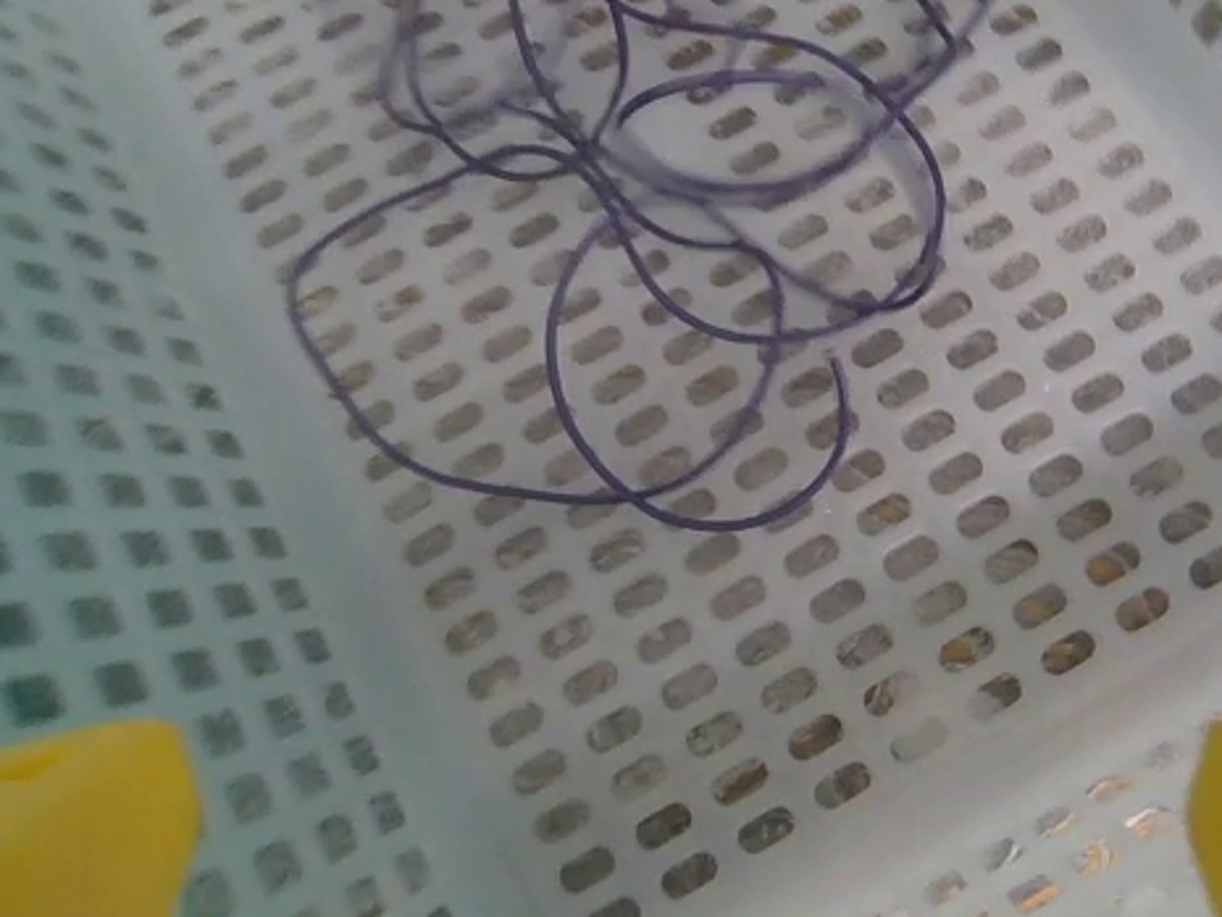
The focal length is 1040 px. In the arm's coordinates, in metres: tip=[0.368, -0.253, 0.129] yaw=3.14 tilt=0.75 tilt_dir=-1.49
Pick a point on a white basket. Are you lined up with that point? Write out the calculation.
White basket: at (1168, 482)
Where the gripper would land if lowered vertically: (732, 746)
Gap right in the image ≈ 0.083 m
Gap up in the image ≈ 0.047 m
Image right, in the arm's axes = (cos(yaw), sin(yaw)) = (cos(3.14), sin(3.14)) = (-1.000, 0.002)
Image up, in the arm's axes = (-sin(yaw), cos(yaw)) = (-0.002, -1.000)
Move = gap right × image right + gap up × image up = 0.083 × (-1.000, 0.002) + 0.047 × (-0.002, -1.000) = (-0.083, -0.047) m
Target = tip + move = (0.368, -0.253) + (-0.083, -0.047) = (0.285, -0.300) m
Distance to move = √((-0.083)² + (-0.047)²) = 0.095 m
Lined up (within 0.02 m)? 0.095 ≥ 0.02, so no
